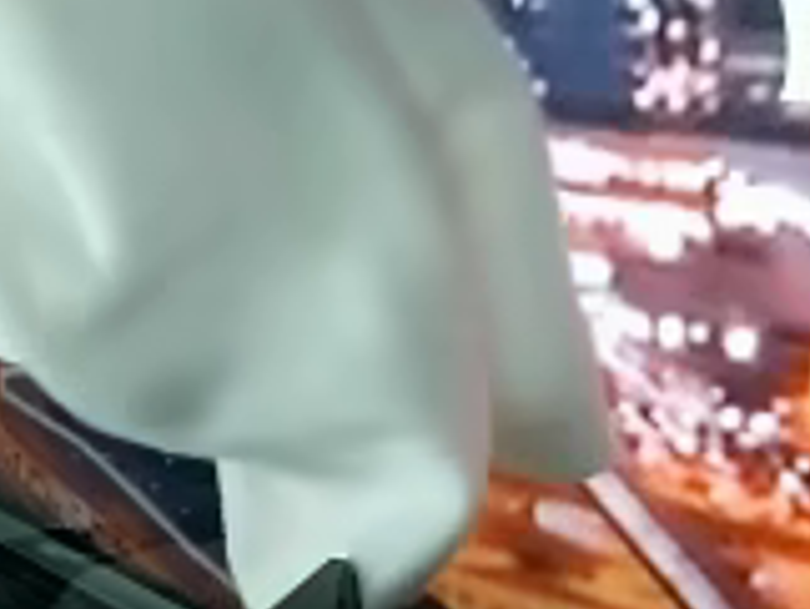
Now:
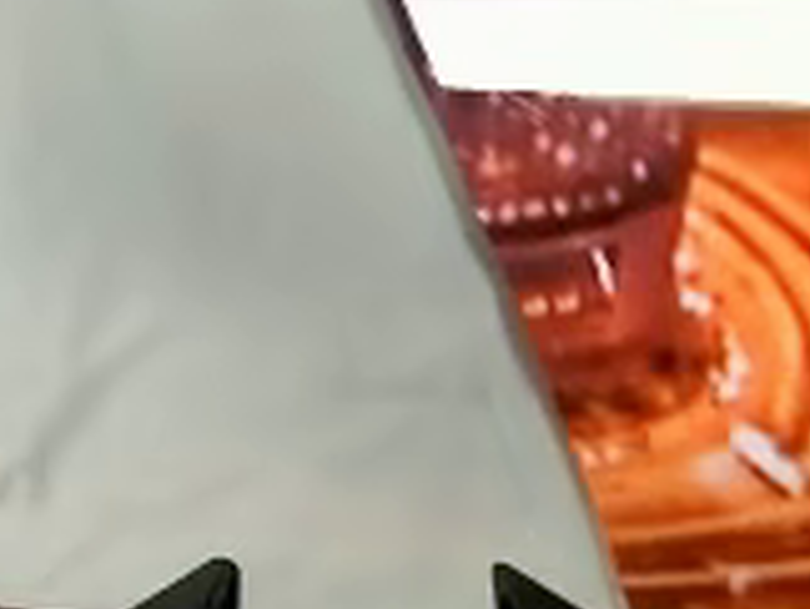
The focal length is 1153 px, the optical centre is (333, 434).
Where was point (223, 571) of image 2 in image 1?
on the gripper
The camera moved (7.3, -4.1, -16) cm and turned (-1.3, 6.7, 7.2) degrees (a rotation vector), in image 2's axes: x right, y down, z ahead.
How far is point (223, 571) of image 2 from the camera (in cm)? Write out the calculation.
Same point in image 1: it moves with the camera, so can't triangulate
Estimated depth ≈ 15.8 cm
